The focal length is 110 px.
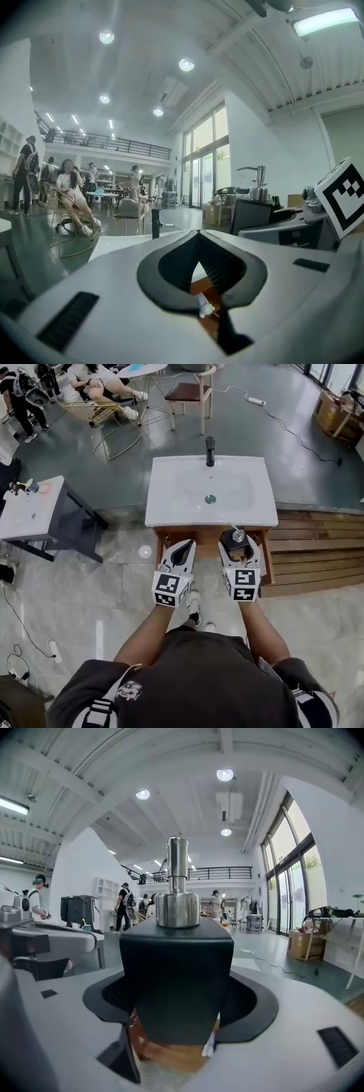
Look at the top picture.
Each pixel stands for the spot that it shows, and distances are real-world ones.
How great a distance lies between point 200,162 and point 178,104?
10.619 ft

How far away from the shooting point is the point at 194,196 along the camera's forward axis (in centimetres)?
490.4

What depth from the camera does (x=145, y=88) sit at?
4057 mm

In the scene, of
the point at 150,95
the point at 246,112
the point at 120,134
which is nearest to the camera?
the point at 246,112

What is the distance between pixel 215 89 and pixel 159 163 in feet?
15.40

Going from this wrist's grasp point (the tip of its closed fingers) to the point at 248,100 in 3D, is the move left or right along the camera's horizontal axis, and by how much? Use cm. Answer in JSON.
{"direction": "right", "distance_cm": 112.0}

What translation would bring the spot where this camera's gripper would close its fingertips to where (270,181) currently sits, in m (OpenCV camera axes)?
(1.898, -0.054, 1.801)

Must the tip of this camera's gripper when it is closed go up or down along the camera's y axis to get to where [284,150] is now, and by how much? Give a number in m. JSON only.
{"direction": "up", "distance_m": 0.724}

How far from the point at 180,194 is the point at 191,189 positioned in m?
0.95

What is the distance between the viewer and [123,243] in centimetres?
48.2

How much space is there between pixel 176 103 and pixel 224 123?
9.352ft

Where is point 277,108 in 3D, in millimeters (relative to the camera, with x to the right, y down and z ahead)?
(2116, -1701, 1572)

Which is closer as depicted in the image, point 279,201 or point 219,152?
point 279,201

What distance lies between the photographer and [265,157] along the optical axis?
200.6cm

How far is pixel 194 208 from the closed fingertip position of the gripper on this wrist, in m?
4.83

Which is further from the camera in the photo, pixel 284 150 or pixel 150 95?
pixel 150 95

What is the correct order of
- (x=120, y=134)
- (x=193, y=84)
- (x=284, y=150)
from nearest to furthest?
(x=284, y=150) → (x=193, y=84) → (x=120, y=134)

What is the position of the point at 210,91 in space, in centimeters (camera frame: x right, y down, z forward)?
(100.9, -359.9, 338.4)

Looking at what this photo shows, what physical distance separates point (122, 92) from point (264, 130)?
642.8 centimetres

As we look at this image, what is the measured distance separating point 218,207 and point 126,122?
22.736 ft

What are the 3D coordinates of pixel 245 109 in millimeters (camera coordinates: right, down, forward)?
(1778, -2150, 2438)

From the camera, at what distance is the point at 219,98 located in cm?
352.3

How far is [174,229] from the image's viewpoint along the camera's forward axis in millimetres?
2043

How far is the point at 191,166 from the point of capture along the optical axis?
5.23 meters

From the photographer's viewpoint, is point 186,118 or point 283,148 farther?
point 186,118

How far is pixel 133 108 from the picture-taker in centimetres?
541.1

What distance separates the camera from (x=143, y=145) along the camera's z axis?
20.048ft
